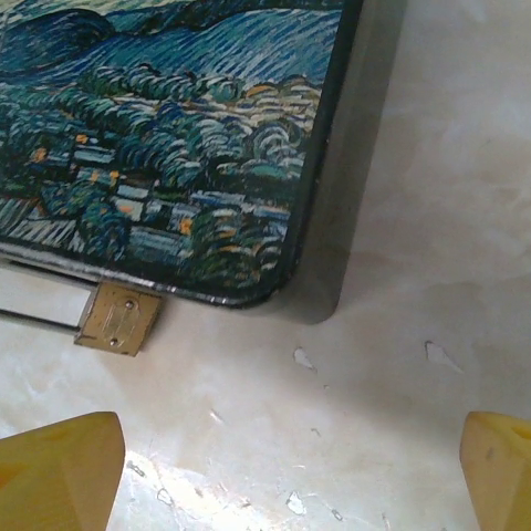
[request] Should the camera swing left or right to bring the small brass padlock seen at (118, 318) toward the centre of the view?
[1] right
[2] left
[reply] [2] left
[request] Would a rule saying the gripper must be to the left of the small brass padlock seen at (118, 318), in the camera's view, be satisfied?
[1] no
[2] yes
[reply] [1] no
